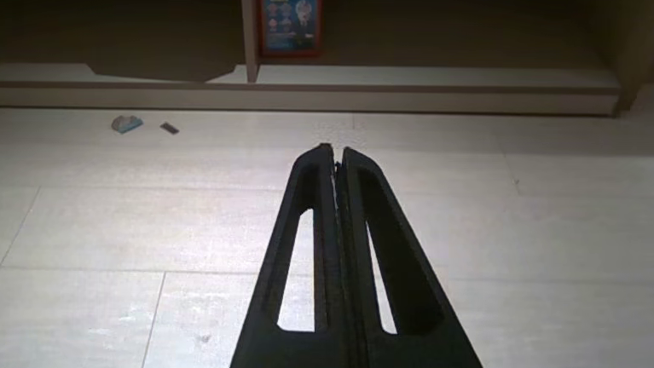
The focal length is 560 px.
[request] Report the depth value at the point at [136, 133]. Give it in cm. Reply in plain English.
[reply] The point at [136, 133] sits about 113.7 centimeters away.
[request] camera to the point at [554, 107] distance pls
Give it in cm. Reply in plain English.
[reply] I'd say 122.5 centimeters.
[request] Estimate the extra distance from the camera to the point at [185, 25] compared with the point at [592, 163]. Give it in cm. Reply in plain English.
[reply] Roughly 17.3 centimeters.
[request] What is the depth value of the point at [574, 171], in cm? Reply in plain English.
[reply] Close to 111.4 centimeters.
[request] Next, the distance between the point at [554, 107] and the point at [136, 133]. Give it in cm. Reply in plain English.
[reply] 89.4 centimeters
